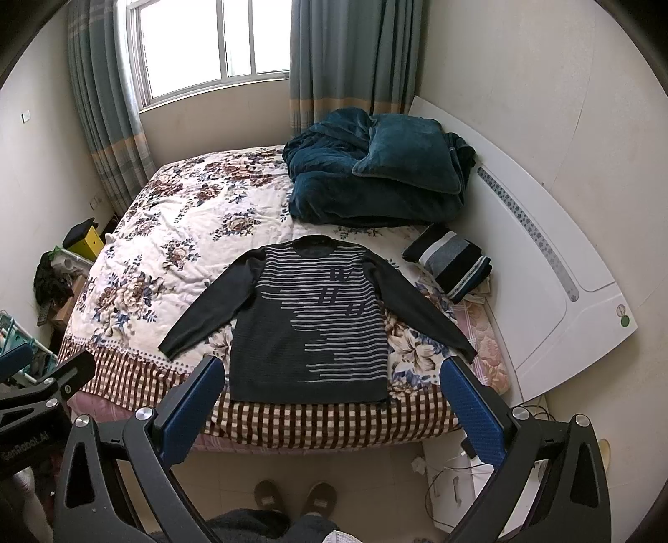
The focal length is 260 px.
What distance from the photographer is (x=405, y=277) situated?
235 mm

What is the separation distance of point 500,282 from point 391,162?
155 millimetres

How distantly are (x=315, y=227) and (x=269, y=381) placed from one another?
6.31 inches

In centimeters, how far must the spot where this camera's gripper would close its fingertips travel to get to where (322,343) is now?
6.6

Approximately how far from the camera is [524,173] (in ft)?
0.55

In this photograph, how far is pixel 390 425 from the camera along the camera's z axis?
16.5 cm

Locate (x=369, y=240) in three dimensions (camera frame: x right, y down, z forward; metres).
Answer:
(0.042, -0.042, 0.261)

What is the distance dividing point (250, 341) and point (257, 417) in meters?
0.06

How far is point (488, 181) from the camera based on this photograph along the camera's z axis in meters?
0.21

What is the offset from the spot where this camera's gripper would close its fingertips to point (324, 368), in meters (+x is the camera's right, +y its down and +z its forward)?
(-0.004, 0.027, 0.052)

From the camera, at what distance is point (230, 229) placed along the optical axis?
0.822 feet

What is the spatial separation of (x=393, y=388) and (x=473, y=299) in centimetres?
12.1

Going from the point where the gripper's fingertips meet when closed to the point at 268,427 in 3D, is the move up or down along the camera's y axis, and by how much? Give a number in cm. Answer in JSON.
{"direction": "down", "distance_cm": 6.4}

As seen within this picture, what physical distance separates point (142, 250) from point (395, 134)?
0.30m

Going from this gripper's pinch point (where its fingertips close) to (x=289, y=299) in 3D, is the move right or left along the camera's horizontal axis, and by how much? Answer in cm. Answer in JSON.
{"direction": "left", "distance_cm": 3.3}

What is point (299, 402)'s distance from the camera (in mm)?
165

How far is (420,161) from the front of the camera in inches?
8.63

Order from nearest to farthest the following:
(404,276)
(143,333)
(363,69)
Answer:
(143,333)
(404,276)
(363,69)

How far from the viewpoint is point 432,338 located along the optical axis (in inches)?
7.98

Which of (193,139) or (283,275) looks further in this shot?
(193,139)

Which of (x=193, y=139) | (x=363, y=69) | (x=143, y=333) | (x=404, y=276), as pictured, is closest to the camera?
(x=143, y=333)

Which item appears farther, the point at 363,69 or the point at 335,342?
the point at 363,69

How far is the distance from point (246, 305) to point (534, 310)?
0.801 feet

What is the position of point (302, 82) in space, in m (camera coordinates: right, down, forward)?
(-0.041, -0.319, 0.321)

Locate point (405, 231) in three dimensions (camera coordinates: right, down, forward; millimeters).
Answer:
(84, -54, 270)

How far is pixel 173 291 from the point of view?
20.4cm

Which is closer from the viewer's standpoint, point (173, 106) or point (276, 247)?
point (276, 247)
